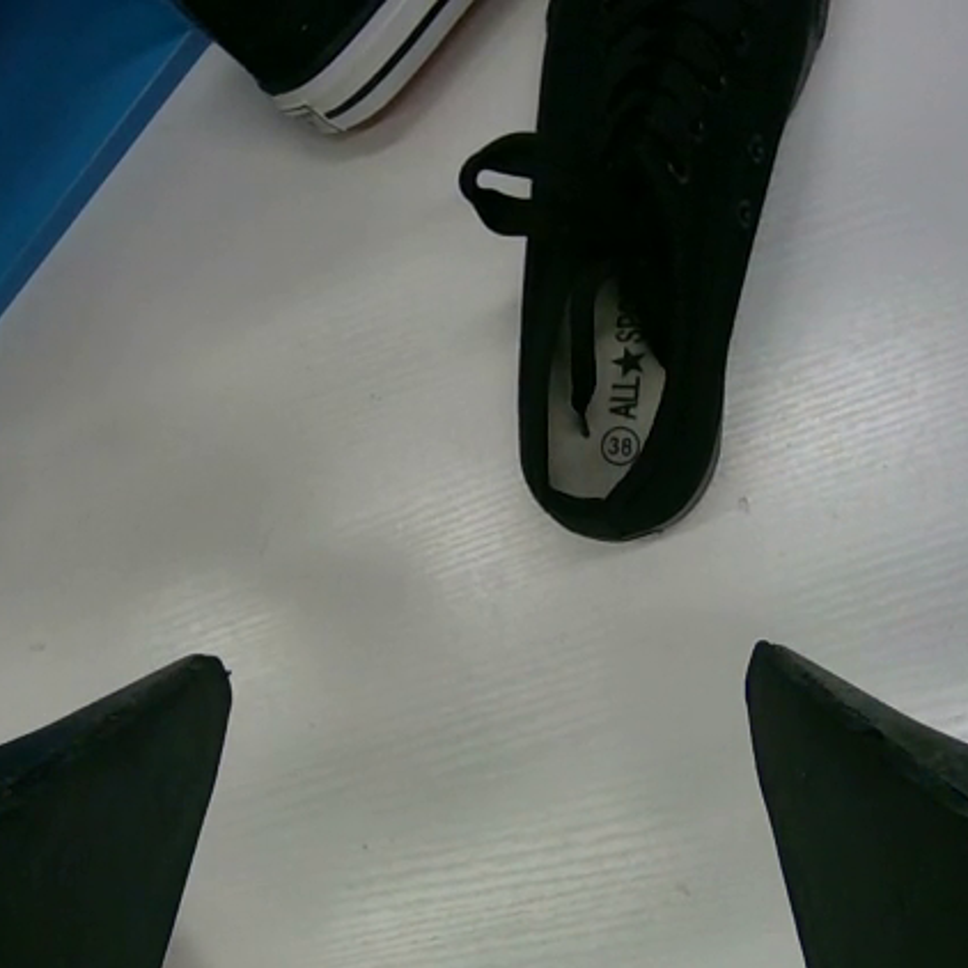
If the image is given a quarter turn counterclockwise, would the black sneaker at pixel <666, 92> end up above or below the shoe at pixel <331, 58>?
Above

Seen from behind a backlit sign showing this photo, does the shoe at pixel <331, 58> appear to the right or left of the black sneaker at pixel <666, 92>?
Right

